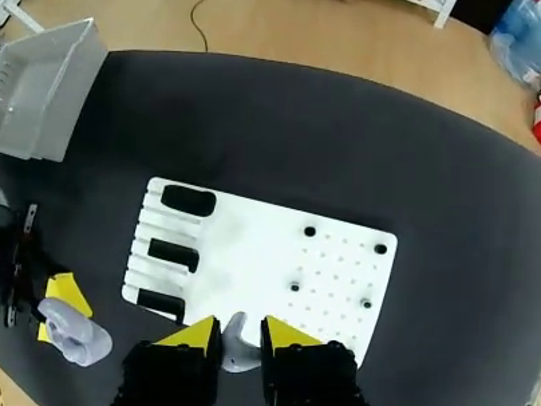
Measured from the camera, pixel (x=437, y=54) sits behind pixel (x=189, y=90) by 76 centimeters.
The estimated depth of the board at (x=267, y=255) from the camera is 30 centimeters.
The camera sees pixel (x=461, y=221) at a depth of 29 centimeters.
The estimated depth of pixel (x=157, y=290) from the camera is 30 centimeters.
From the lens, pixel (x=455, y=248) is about 28 centimeters away.
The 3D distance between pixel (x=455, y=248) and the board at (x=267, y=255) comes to 23 centimeters.
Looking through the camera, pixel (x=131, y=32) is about 133 centimeters away.
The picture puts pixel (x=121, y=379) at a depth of 29 centimeters.
